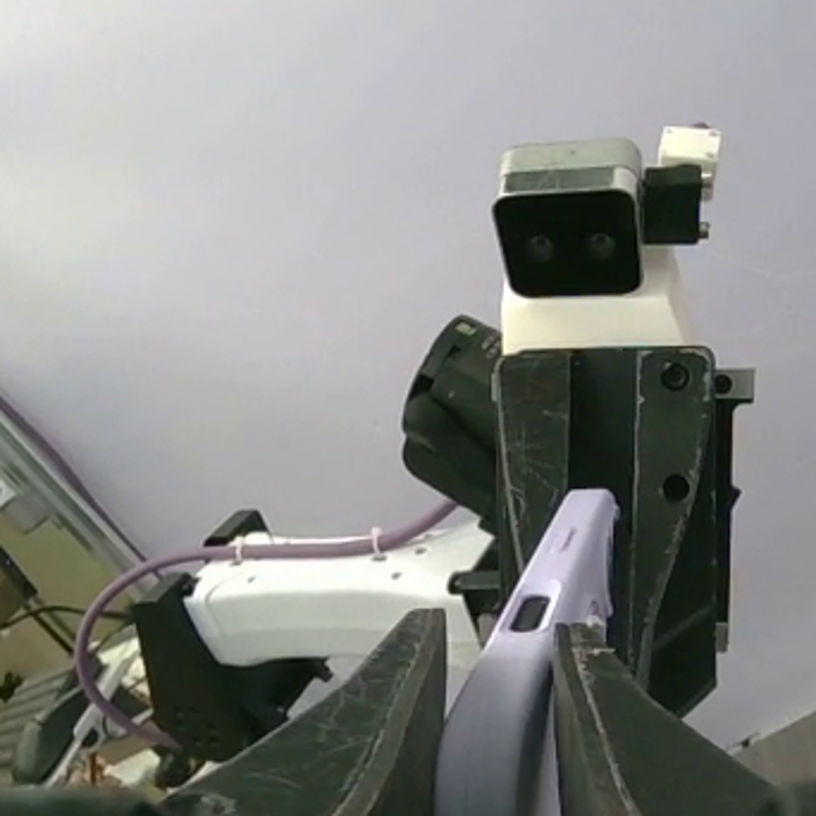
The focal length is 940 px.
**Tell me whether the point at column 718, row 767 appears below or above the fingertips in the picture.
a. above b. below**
b.

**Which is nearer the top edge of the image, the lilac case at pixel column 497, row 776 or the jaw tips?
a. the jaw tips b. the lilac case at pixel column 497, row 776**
a.

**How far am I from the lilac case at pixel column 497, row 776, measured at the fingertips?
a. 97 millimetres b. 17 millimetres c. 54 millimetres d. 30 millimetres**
d.

